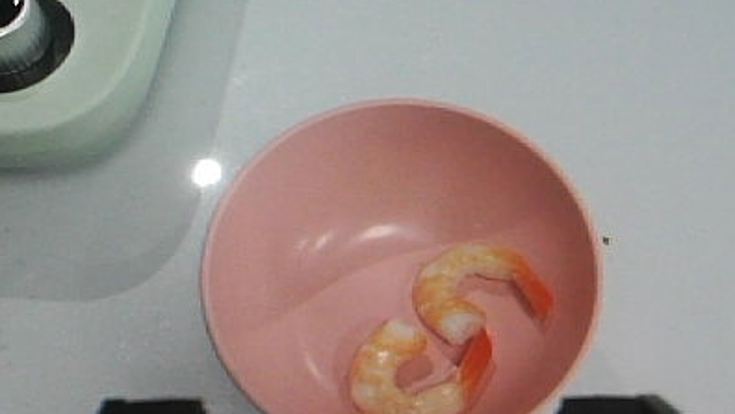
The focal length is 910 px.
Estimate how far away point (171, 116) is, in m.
0.410
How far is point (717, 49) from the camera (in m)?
0.420
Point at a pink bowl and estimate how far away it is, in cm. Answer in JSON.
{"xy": [357, 195], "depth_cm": 35.2}
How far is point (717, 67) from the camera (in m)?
0.415
